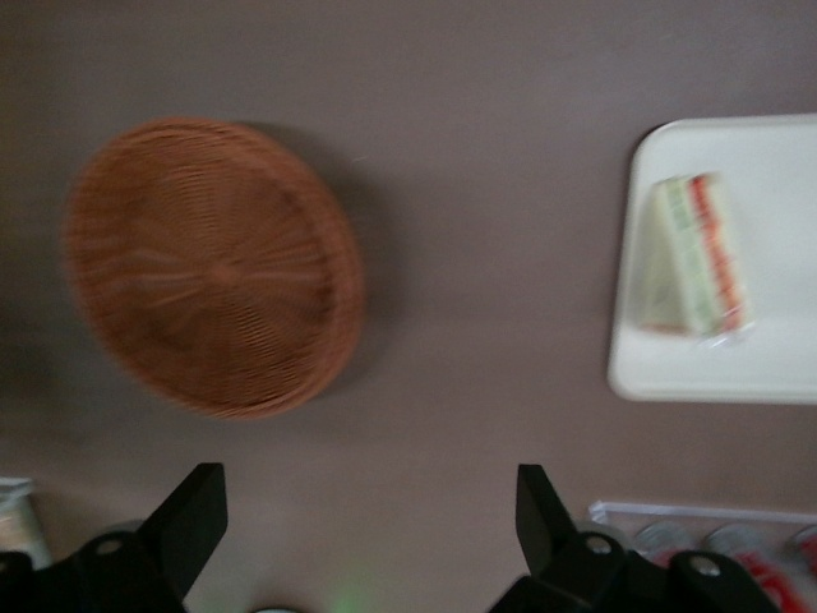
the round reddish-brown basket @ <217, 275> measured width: 0.29 m
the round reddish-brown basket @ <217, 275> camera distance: 0.51 m
